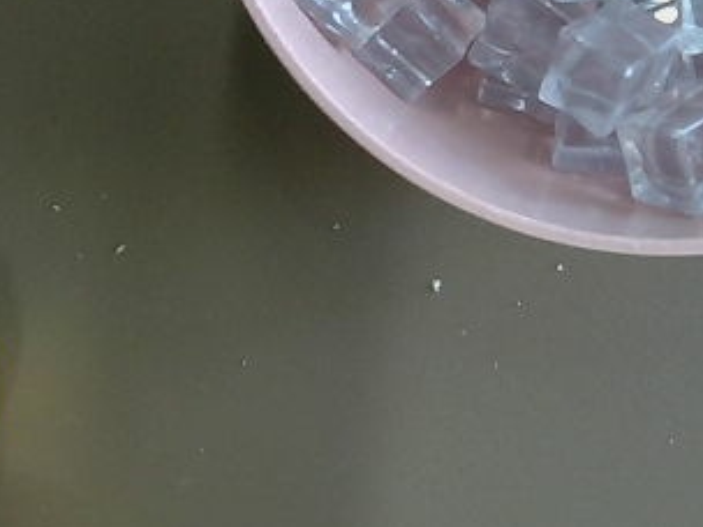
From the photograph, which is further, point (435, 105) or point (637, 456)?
point (637, 456)

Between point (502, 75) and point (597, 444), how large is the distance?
12.3 centimetres

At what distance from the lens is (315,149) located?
32.5 centimetres

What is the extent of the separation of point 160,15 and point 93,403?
0.407 feet

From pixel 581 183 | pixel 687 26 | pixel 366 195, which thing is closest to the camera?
pixel 687 26

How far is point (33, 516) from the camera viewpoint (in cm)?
35.4

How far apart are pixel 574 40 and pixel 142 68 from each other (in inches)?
5.74

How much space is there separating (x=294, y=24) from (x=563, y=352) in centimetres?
14.2

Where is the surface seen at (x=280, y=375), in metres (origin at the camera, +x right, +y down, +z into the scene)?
(-0.022, 0.035, 0.337)

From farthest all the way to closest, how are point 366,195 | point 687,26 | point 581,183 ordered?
1. point 366,195
2. point 581,183
3. point 687,26

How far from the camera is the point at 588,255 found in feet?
1.046

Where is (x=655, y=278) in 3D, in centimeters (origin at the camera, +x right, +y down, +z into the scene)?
(9.1, 0.4, 31.7)

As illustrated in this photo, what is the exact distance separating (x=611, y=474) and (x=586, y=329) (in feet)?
0.149

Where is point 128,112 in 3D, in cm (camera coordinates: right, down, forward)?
(-6.9, -4.7, 33.1)

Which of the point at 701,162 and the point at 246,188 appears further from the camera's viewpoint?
the point at 246,188

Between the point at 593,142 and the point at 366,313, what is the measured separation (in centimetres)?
10.3

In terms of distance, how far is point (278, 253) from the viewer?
331 millimetres

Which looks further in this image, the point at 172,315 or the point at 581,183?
the point at 172,315

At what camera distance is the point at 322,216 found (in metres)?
0.328

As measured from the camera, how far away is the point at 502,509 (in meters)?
0.334

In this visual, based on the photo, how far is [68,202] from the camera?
1.107ft

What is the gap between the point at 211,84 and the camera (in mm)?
326

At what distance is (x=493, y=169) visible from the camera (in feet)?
0.825
